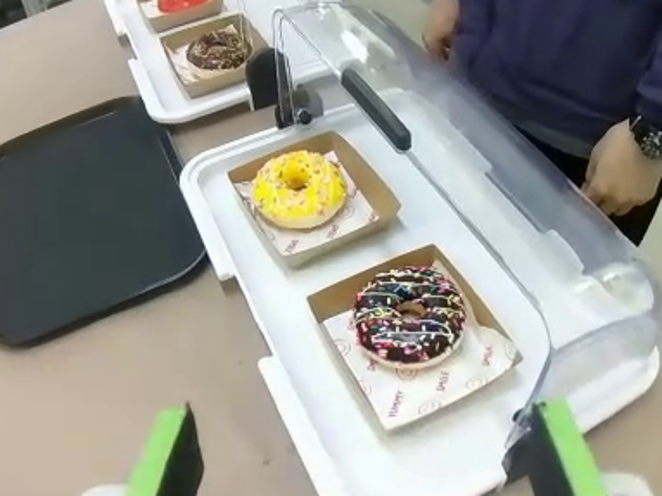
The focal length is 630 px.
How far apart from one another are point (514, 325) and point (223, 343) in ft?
0.824

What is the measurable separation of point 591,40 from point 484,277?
0.976ft

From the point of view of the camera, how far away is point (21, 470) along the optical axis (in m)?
0.499

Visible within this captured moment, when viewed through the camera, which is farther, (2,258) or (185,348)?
(2,258)

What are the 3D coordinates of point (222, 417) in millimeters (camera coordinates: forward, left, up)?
(505, 90, -141)

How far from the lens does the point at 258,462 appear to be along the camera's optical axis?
0.474 metres

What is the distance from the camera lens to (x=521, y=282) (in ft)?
1.628

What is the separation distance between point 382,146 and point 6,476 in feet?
1.670

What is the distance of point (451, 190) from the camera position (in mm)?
611

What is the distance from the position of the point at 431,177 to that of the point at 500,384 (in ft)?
0.781

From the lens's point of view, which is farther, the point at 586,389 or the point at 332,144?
the point at 332,144

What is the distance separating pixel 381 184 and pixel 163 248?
0.235 meters

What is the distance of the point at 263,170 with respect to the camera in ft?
2.119

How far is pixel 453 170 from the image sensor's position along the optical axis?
0.630 meters

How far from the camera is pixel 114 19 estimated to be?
1002mm

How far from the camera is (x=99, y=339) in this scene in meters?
0.578

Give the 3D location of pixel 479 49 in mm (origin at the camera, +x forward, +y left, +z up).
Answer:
(760, -189, 252)

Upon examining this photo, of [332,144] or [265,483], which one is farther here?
[332,144]

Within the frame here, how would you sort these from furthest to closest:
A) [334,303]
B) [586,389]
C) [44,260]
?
1. [44,260]
2. [334,303]
3. [586,389]

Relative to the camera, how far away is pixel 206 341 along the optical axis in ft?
1.825

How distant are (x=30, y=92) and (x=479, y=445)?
877 millimetres

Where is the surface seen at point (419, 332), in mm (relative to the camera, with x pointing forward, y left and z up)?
(495, -70, -68)

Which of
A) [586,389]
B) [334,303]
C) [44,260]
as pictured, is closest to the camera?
[586,389]
